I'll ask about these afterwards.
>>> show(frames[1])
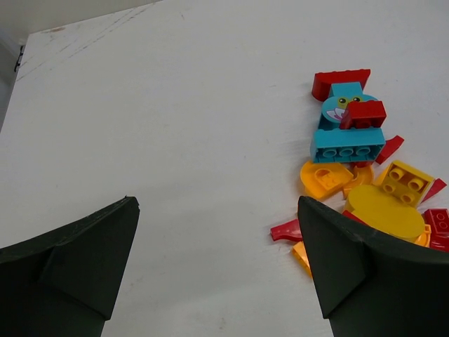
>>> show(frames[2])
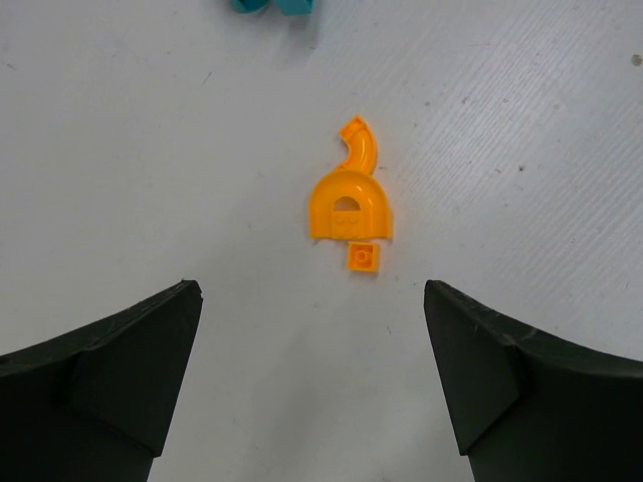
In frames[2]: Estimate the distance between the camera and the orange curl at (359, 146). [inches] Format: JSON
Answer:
{"result_in": 8.7}
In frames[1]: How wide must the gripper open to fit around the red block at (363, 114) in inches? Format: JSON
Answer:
{"result_in": 1.0}
